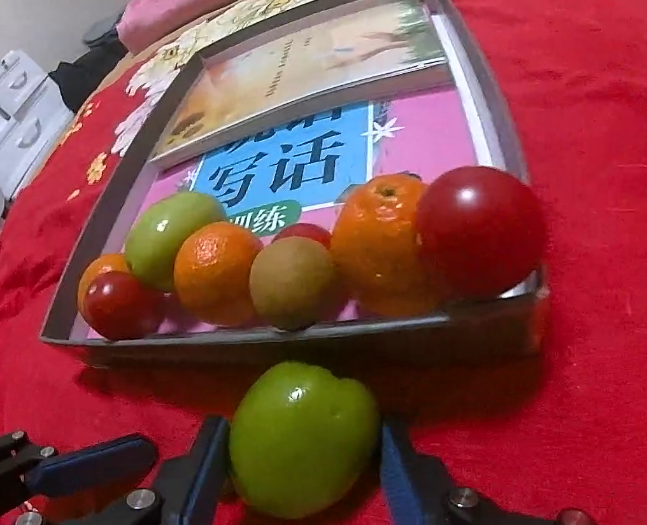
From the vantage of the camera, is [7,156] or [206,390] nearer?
[206,390]

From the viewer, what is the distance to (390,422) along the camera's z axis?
103mm

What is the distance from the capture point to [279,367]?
0.105 metres

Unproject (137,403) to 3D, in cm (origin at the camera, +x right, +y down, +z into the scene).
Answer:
(-8.5, 6.2, 15.5)

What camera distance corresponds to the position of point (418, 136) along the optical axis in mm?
172

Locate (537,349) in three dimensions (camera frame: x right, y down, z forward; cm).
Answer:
(6.3, 2.3, 10.0)

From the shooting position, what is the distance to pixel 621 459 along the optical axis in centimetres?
7.1

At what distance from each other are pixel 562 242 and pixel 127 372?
0.632ft

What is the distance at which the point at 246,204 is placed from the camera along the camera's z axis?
192 millimetres

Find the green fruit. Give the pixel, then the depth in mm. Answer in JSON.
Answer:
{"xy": [301, 438], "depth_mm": 92}

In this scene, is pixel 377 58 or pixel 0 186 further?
pixel 0 186

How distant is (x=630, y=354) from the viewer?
8.5 cm

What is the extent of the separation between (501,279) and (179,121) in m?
0.279

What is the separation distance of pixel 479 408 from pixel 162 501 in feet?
0.288

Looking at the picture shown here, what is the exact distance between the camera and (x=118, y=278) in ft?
0.443

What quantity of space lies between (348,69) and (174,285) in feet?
0.534

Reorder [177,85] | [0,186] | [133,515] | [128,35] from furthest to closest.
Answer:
[0,186] → [128,35] → [177,85] → [133,515]

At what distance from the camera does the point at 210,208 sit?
0.160 m
